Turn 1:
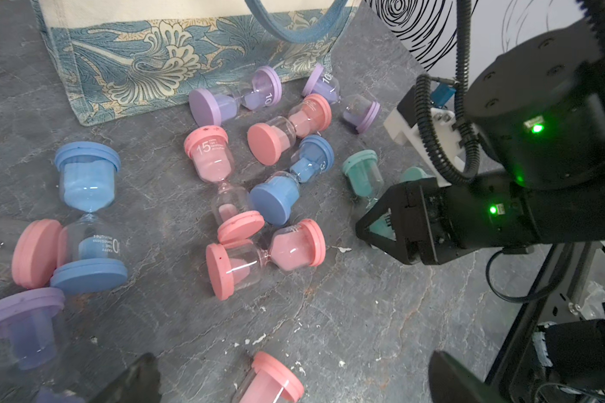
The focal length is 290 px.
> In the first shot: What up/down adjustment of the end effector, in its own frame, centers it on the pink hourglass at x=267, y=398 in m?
down 0.119m
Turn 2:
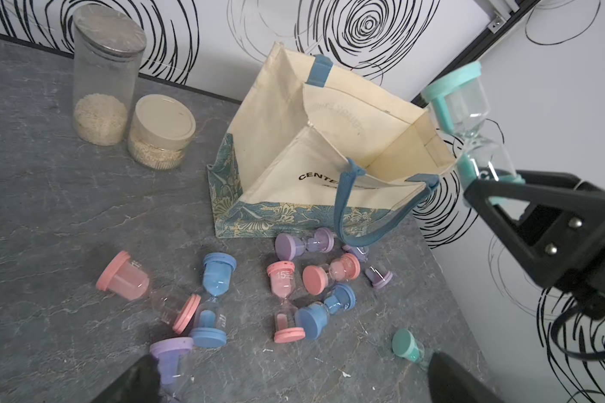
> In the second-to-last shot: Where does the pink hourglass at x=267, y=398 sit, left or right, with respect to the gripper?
left
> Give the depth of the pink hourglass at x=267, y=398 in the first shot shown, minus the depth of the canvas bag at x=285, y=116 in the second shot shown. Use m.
-0.133m
